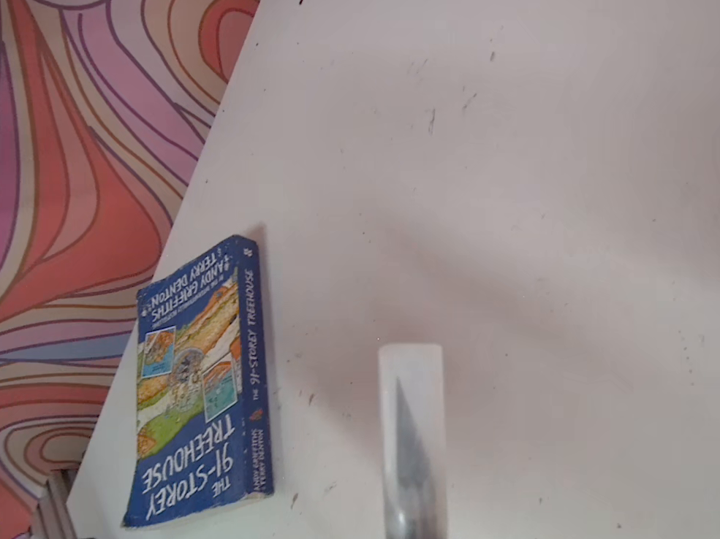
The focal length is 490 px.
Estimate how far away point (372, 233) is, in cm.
34.8
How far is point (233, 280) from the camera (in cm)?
39.8
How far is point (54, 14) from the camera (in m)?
0.467
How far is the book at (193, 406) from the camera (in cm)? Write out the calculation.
Actual span ≈ 19.4 cm
Edge pixels: (188, 263), (198, 511)
Span in the image = sqrt((198 - 188)^2 + (511 - 263)^2) = 248 px
Depth = focal length * actual span / span in the image = 490 * 19.4 / 248 = 38.3 cm
